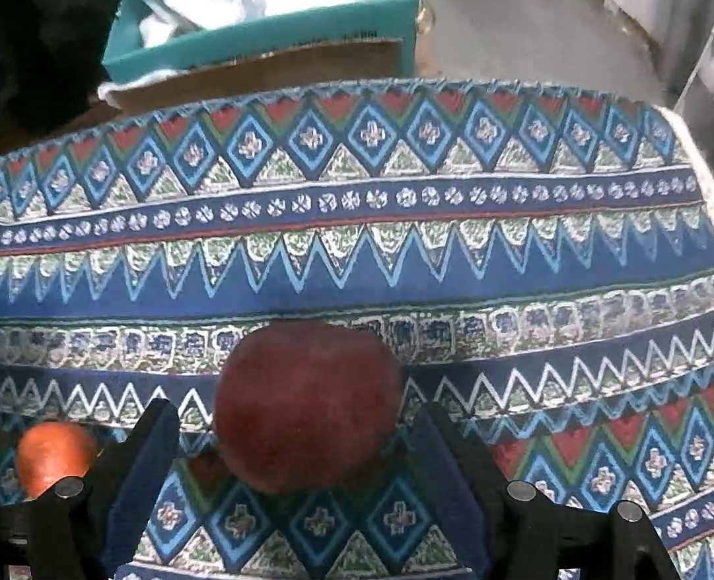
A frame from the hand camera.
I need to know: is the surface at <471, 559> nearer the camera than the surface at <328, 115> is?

yes

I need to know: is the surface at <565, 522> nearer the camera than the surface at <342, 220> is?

yes

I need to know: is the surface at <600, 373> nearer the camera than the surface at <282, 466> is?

no

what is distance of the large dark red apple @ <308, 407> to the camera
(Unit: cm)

12.3 cm

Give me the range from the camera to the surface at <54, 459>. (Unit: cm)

13.0 cm

